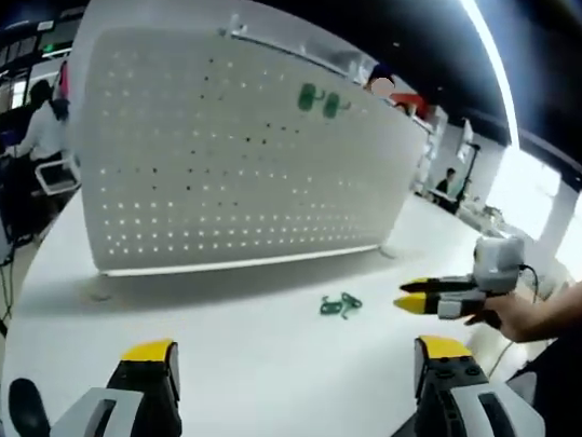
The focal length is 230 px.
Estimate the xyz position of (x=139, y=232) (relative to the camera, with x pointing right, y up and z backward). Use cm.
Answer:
(-23.0, -1.7, -29.4)

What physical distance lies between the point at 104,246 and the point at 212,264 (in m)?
0.198

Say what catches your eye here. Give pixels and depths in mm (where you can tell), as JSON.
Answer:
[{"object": "white table", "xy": [247, 393], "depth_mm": 206}, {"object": "white perforated mounting plate", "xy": [237, 154], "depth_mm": 320}, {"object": "person", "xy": [45, 121]}]

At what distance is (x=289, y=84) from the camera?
301mm

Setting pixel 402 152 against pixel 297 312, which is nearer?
pixel 297 312

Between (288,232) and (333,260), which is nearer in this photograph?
(288,232)

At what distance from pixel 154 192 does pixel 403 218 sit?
1.059 meters

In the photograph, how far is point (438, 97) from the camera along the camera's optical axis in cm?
344.1

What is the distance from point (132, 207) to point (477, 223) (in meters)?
3.699

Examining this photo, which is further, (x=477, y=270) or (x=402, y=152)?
(x=402, y=152)

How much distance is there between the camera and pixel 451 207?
1.974 meters

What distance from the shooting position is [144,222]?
29.1 centimetres

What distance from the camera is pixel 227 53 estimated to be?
237mm

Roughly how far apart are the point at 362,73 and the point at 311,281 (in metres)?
3.063

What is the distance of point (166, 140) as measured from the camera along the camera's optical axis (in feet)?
0.849

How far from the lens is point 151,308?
27.4 centimetres

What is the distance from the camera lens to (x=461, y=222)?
152.2cm

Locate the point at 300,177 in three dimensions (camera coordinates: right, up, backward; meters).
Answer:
(0.017, 0.071, -0.395)
